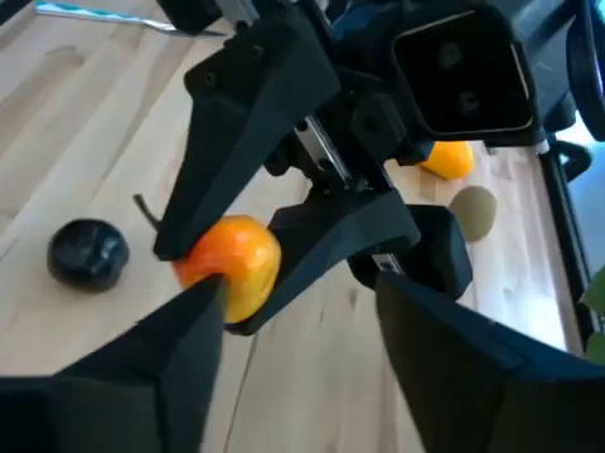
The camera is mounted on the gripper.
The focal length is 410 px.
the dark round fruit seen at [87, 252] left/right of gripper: left
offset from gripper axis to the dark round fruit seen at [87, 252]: left 5.7 inches; down 2.7 inches
